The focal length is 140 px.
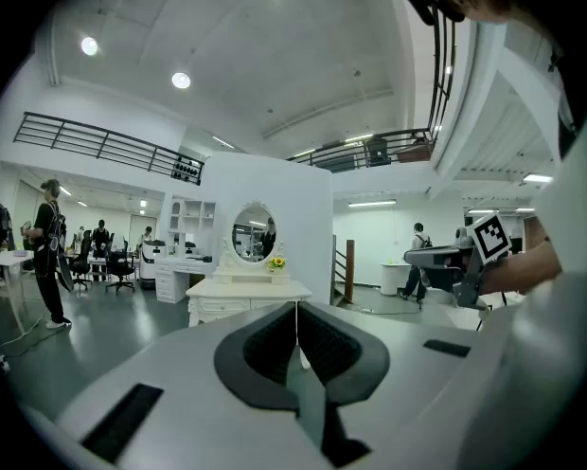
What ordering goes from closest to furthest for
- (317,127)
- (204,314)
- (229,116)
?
(204,314)
(229,116)
(317,127)

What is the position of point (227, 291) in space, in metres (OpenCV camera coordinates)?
(-0.519, 0.445, 1.029)

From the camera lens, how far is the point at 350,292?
271.4cm

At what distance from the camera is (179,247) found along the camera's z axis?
7.687 feet

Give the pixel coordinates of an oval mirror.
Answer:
(253, 233)

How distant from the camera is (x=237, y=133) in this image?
191.73 inches

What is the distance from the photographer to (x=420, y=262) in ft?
0.69

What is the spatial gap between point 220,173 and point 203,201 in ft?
3.35

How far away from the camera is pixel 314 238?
1.62 m

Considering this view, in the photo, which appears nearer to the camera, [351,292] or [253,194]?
[253,194]

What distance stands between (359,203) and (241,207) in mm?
3353

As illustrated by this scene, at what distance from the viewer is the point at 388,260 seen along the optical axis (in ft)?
11.11

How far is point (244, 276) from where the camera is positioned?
1.29 metres

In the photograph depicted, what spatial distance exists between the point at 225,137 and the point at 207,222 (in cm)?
414.4

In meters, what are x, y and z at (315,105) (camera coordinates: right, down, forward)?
(0.805, -4.790, 4.167)

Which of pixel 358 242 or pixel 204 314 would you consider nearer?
pixel 204 314

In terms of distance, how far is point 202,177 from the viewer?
362.2cm

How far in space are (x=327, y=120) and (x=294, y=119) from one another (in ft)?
4.38
